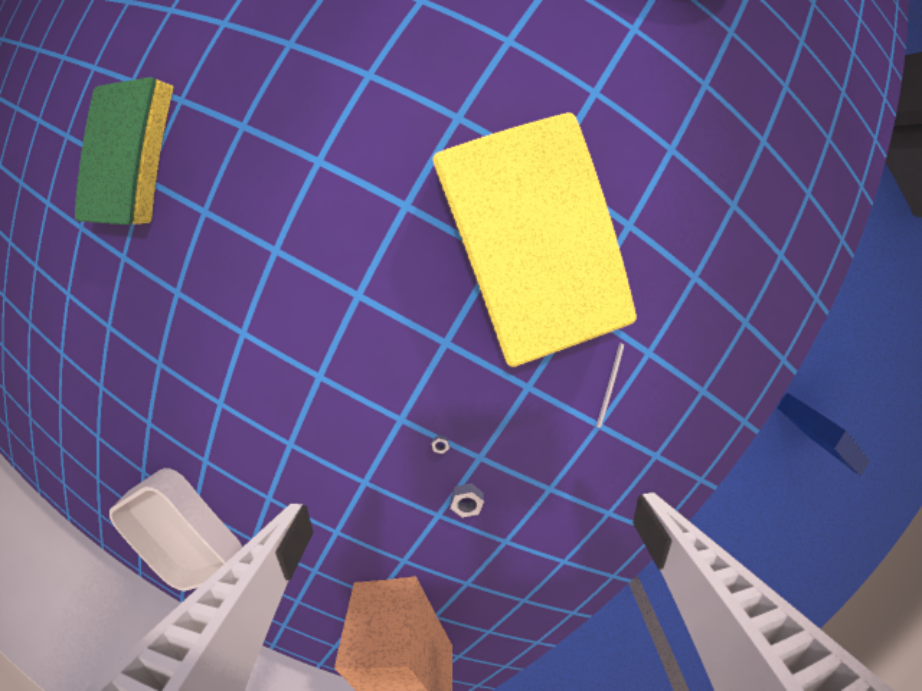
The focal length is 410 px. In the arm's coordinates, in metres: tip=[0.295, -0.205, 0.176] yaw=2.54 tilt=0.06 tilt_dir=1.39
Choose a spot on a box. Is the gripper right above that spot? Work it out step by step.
Box: pixel (394, 639)
Going straight down, the gripper lands at: (463, 377)
Gap right in the image ≈ -0.054 m
Gap up in the image ≈ -0.169 m
Image right, in the arm's axes = (cos(yaw), sin(yaw)) = (cos(2.54), sin(2.54)) = (-0.824, 0.566)
Image up, in the arm's axes = (-sin(yaw), cos(yaw)) = (-0.566, -0.824)
Move = gap right × image right + gap up × image up = -0.054 × (-0.824, 0.566) + (-0.169) × (-0.566, -0.824) = (0.140, 0.109) m
New position = tip + move = (0.295, -0.205) + (0.140, 0.109) = (0.435, -0.096) m
Distance to move = √(0.140² + 0.109²) = 0.177 m
Lined up (within 0.02 m)? 0.177 ≥ 0.02, so no
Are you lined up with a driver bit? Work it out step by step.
Driver bit: pixel (610, 385)
Going straight down, the gripper lands at: (463, 377)
Gap right in the image ≈ 0.088 m
Gap up in the image ≈ -0.009 m
Image right, in the arm's axes = (cos(yaw), sin(yaw)) = (cos(2.54), sin(2.54)) = (-0.824, 0.566)
Image up, in the arm's axes = (-sin(yaw), cos(yaw)) = (-0.566, -0.824)
Move = gap right × image right + gap up × image up = 0.088 × (-0.824, 0.566) + (-0.009) × (-0.566, -0.824) = (-0.067, 0.057) m
New position = tip + move = (0.295, -0.205) + (-0.067, 0.057) = (0.228, -0.148) m
Distance to move = √((-0.067)² + 0.057²) = 0.088 m
Lined up (within 0.02 m)? 0.088 ≥ 0.02, so no
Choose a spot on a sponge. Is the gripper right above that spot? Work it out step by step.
Sponge: pixel (538, 236)
Going straight down, the gripper lands at: (463, 377)
Gap right in the image ≈ 0.036 m
Gap up in the image ≈ 0.079 m
Image right, in the arm's axes = (cos(yaw), sin(yaw)) = (cos(2.54), sin(2.54)) = (-0.824, 0.566)
Image up, in the arm's axes = (-sin(yaw), cos(yaw)) = (-0.566, -0.824)
Move = gap right × image right + gap up × image up = 0.036 × (-0.824, 0.566) + 0.079 × (-0.566, -0.824) = (-0.074, -0.045) m
New position = tip + move = (0.295, -0.205) + (-0.074, -0.045) = (0.221, -0.250) m
Distance to move = √((-0.074)² + (-0.045)²) = 0.087 m
Lined up (within 0.02 m)? 0.087 ≥ 0.02, so no
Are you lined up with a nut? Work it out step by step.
Nut: pixel (440, 448)
Going straight down, the gripper lands at: (463, 377)
Gap right in the image ≈ -0.016 m
Gap up in the image ≈ -0.046 m
Image right, in the arm's axes = (cos(yaw), sin(yaw)) = (cos(2.54), sin(2.54)) = (-0.824, 0.566)
Image up, in the arm's axes = (-sin(yaw), cos(yaw)) = (-0.566, -0.824)
Move = gap right × image right + gap up × image up = -0.016 × (-0.824, 0.566) + (-0.046) × (-0.566, -0.824) = (0.039, 0.029) m
New position = tip + move = (0.295, -0.205) + (0.039, 0.029) = (0.334, -0.176) m
Distance to move = √(0.039² + 0.029²) = 0.049 m
Lined up (within 0.02 m)? 0.049 ≥ 0.02, so no
